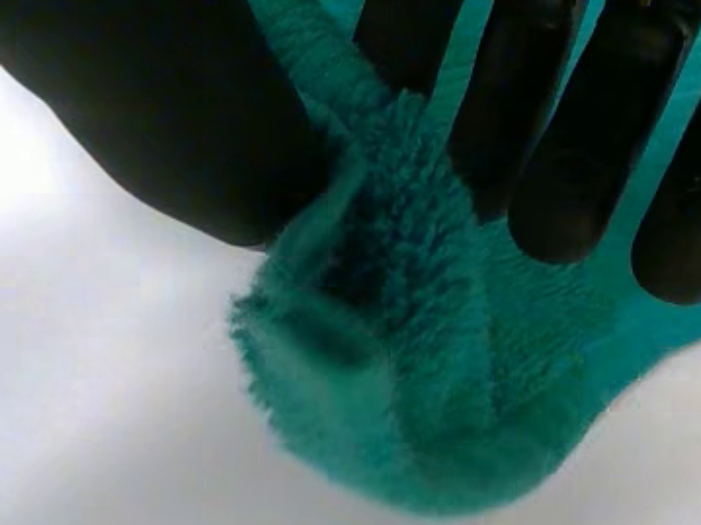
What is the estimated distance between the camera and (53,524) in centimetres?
19.7

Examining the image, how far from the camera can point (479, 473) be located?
20.6 cm

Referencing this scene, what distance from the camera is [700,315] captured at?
0.791 feet

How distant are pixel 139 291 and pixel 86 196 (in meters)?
0.03

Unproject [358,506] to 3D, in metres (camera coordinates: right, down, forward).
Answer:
(0.002, 0.065, 0.205)

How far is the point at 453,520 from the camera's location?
205 millimetres

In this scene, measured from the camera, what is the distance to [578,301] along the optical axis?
0.23m

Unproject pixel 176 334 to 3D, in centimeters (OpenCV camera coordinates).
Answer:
(-4.5, 1.9, 20.8)

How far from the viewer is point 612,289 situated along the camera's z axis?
0.773 feet

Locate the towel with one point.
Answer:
(412, 387)

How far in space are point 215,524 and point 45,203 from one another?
95 millimetres

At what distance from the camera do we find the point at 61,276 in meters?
0.21

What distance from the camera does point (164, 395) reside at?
0.20 meters
